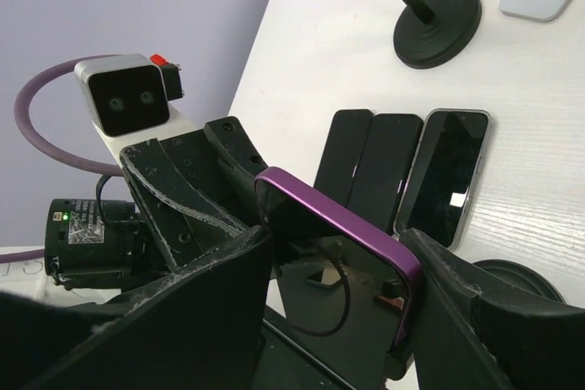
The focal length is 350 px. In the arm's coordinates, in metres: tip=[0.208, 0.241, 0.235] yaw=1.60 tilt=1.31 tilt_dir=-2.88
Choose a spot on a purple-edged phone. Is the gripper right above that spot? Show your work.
Purple-edged phone: at (319, 231)
Going straight down, the gripper lands at: (335, 236)
Error right in the picture ≈ 0.015 m (measured parallel to the ground, though from here the point appears left of the landing spot)
Error up in the picture ≈ -0.005 m
Picture right, in the arm's axes = (cos(yaw), sin(yaw)) = (cos(1.60), sin(1.60)) = (-0.029, 1.000)
Picture up, in the arm's axes = (-sin(yaw), cos(yaw)) = (-1.000, -0.029)
Move = error right · picture right + error up · picture up = 0.015 · (-0.029, 1.000) + (-0.005) · (-1.000, -0.029) = (0.005, 0.015) m
New position = tip + move = (0.208, 0.241) + (0.005, 0.015) = (0.213, 0.256) m
Distance to move = √(0.005² + 0.015²) = 0.016 m
Lined up (within 0.02 m)? 0.016 < 0.02, so yes
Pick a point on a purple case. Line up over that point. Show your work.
Purple case: at (355, 227)
Going straight down, the gripper lands at: (335, 236)
Error right in the picture ≈ 0.030 m
Error up in the picture ≈ -0.006 m (measured parallel to the ground, though from here the point appears above the landing spot)
Picture right, in the arm's axes = (cos(yaw), sin(yaw)) = (cos(1.60), sin(1.60)) = (-0.029, 1.000)
Picture up, in the arm's axes = (-sin(yaw), cos(yaw)) = (-1.000, -0.029)
Move = error right · picture right + error up · picture up = 0.030 · (-0.029, 1.000) + (-0.006) · (-1.000, -0.029) = (0.005, 0.030) m
New position = tip + move = (0.208, 0.241) + (0.005, 0.030) = (0.213, 0.271) m
Distance to move = √(0.005² + 0.030²) = 0.030 m
Lined up before moving (within 0.02 m)? 0.030 ≥ 0.02, so no
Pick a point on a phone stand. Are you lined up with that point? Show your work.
Phone stand: at (436, 26)
Going straight down, the gripper lands at: (335, 236)
Error right in the picture ≈ -0.026 m (measured parallel to the ground, though from here the point appears right of the landing spot)
Error up in the picture ≈ 0.298 m
Picture right, in the arm's axes = (cos(yaw), sin(yaw)) = (cos(1.60), sin(1.60)) = (-0.029, 1.000)
Picture up, in the arm's axes = (-sin(yaw), cos(yaw)) = (-1.000, -0.029)
Move = error right · picture right + error up · picture up = -0.026 · (-0.029, 1.000) + 0.298 · (-1.000, -0.029) = (-0.297, -0.035) m
New position = tip + move = (0.208, 0.241) + (-0.297, -0.035) = (-0.089, 0.206) m
Distance to move = √((-0.297)² + (-0.035)²) = 0.299 m
Lined up (within 0.02 m)? 0.299 ≥ 0.02, so no
